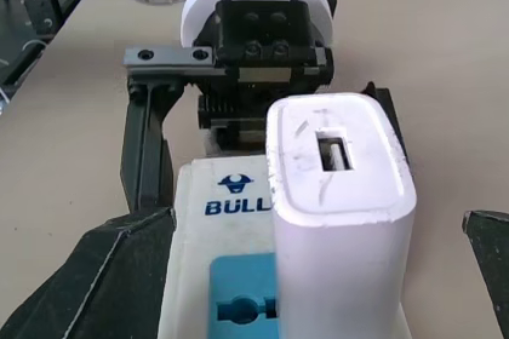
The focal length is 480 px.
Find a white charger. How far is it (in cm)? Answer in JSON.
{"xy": [337, 236], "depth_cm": 8.1}
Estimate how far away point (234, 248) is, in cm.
13.6
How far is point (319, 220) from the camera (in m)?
0.080
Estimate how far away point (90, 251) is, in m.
0.071
